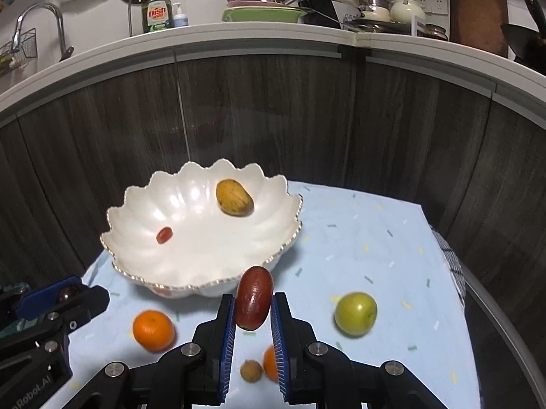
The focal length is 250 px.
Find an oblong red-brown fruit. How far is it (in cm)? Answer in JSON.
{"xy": [252, 299], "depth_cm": 11.5}
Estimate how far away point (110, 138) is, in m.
0.470
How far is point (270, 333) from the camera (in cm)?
26.8
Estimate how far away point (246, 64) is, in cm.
45.8
